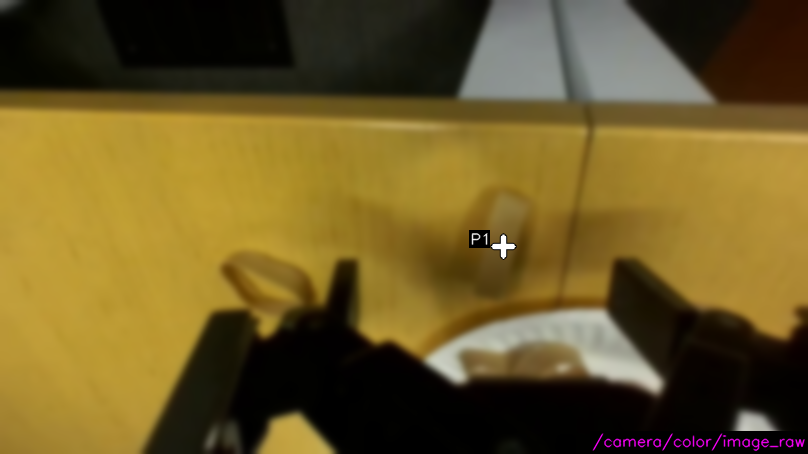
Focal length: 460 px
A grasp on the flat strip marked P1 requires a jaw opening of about 1.3 centimeters.
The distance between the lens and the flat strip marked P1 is 20.2 centimeters.
